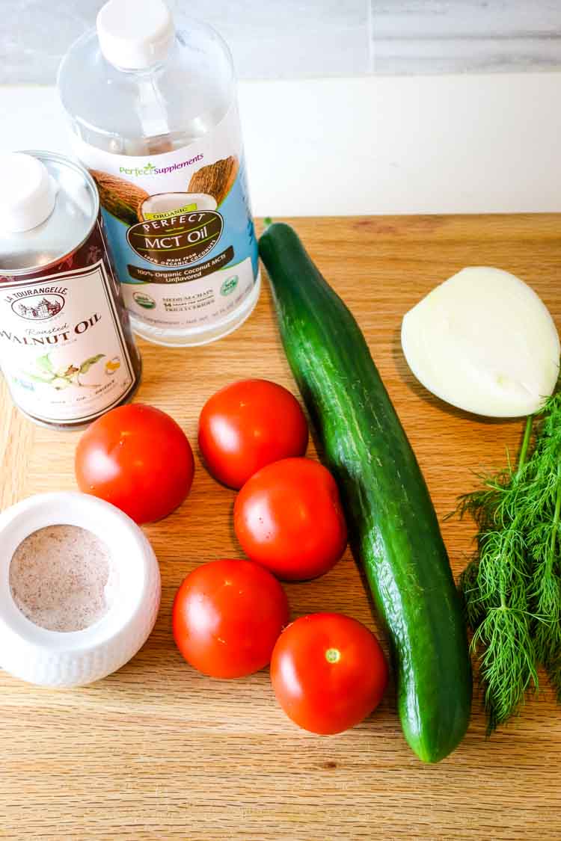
Question: How much distance separates the camera from the red tomato at (291, 519)?
(A) 7.4 inches
(B) 11.9 inches
(C) 30.6 inches
(D) 19.0 inches
Answer: C

Question: How long would a straight line from the cucumber at (377, 496) to the red tomato at (291, 519) be?
(A) 1.0 inches
(B) 1.9 inches
Answer: B

Question: Give me the depth of the cucumber.
(A) 31.0 inches
(B) 7.5 inches
(C) 15.3 inches
(D) 62.9 inches
Answer: A

Question: how far away is the dill sprig at (501, 591) from the camera in this shot
(A) 43.2 inches
(B) 29.8 inches
(C) 62.7 inches
Answer: B

Question: How far back from the lens is point (421, 63)?
(A) 40.0 inches
(B) 26.4 inches
Answer: A

Question: How far away does point (262, 239) sit from the point where this was shot?
(A) 76.8 inches
(B) 36.2 inches
Answer: B

Question: I'd like the distance from the camera to point (59, 21).
(A) 21.7 inches
(B) 38.9 inches
Answer: B

Question: Depth estimate for point (329, 204), please.
(A) 81.1 inches
(B) 40.4 inches
Answer: B

